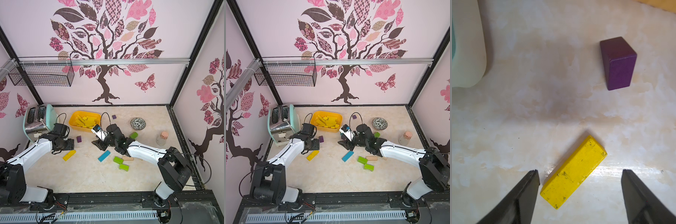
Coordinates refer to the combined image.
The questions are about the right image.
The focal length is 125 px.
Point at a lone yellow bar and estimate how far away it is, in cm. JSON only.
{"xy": [574, 172], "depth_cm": 15.0}
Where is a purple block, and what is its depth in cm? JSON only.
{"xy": [618, 62], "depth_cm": 12.9}
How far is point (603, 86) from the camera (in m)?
0.158
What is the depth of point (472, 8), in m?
0.125
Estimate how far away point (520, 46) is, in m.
0.150
